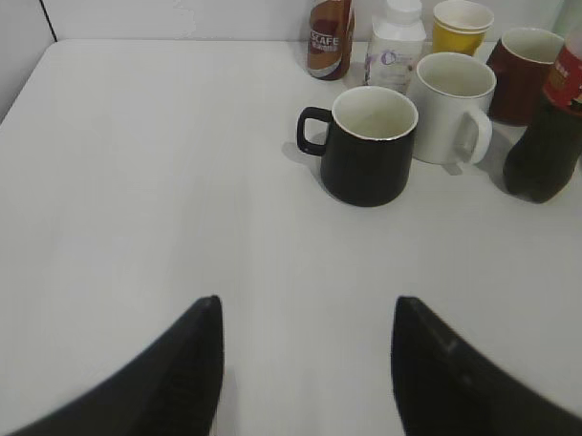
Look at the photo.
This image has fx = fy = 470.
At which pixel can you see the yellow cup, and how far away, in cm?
(x=463, y=25), 58 cm
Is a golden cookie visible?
No.
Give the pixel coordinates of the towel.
Not in view.
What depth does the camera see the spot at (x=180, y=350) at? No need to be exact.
9 cm.
